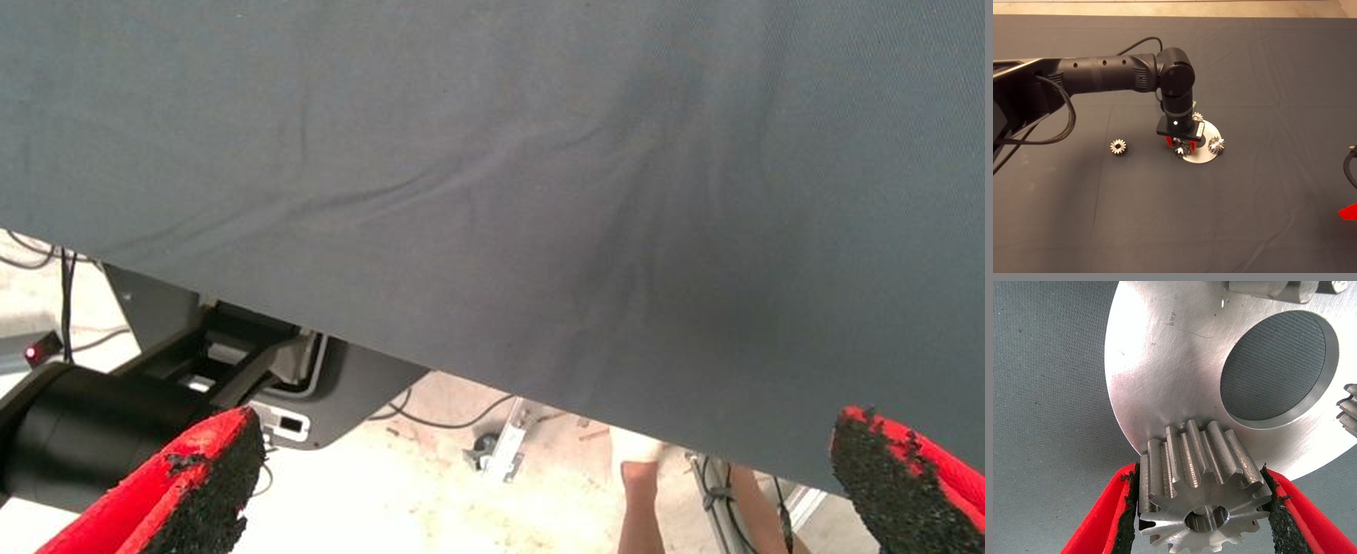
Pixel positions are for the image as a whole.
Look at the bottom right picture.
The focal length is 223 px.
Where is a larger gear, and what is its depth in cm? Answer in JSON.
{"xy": [1200, 492], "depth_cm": 7.2}
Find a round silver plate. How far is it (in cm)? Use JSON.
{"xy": [1163, 366], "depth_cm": 8.1}
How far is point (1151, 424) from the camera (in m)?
0.093
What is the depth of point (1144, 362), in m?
0.079
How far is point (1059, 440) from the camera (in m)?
0.101
